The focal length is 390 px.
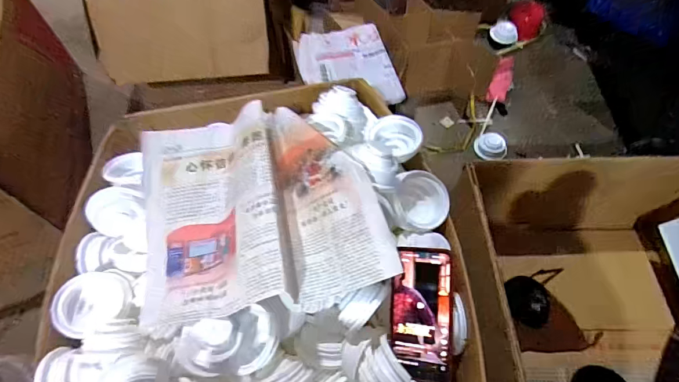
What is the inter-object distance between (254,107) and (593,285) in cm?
80.6

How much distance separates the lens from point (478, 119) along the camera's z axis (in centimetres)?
105.9

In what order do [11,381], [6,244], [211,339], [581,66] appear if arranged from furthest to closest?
[581,66] → [6,244] → [11,381] → [211,339]

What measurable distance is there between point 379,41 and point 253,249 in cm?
71.5

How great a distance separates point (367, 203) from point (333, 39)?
0.663 metres

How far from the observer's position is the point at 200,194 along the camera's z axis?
20.94 inches

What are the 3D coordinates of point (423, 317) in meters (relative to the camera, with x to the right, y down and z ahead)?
(0.104, 0.157, 0.489)

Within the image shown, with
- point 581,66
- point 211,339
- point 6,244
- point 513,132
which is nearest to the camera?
point 211,339

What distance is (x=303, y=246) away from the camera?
0.497m

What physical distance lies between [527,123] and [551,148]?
12.7cm

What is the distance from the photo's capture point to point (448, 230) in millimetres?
535

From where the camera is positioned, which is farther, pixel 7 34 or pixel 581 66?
pixel 581 66

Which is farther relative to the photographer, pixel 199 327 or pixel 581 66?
pixel 581 66

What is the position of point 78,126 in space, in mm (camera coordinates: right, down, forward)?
(-674, -166, 1019)

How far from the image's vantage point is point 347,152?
0.493 metres

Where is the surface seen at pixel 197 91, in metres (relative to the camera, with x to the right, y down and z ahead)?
(-0.405, -0.284, 1.125)

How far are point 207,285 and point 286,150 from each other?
0.205 metres

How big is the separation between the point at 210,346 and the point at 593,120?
1.162 metres

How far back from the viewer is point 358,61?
953mm

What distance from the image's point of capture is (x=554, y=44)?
1242 mm

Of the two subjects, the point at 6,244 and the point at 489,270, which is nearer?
the point at 489,270

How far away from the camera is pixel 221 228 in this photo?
1.690 feet

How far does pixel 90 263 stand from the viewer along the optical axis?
56.5 cm
